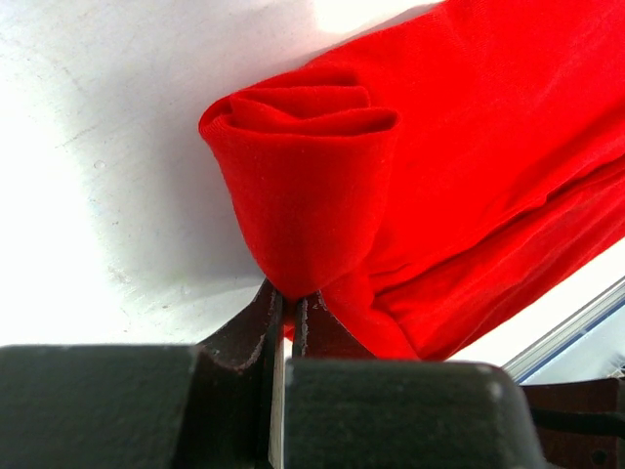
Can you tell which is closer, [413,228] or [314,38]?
[314,38]

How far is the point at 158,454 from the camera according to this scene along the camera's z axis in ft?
0.098

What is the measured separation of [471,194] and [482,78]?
2.12 inches

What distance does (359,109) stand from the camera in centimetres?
10.5

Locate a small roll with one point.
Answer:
(303, 156)

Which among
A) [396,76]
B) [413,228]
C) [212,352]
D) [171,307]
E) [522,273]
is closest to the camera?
[212,352]

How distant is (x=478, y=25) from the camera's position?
123mm

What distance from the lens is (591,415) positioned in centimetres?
19.2

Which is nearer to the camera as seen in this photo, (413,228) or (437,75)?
(437,75)

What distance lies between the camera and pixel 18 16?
0.077 m

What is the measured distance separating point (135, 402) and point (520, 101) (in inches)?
6.62

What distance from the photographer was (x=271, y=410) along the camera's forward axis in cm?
6.6

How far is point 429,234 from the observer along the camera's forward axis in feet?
0.563

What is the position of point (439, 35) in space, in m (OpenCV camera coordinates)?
(0.040, -0.063, 0.118)

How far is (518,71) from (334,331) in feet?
0.399

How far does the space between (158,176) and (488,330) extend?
25.5 cm

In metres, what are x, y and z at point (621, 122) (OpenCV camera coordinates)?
(0.153, -0.057, 0.187)

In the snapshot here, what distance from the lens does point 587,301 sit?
1.273 feet
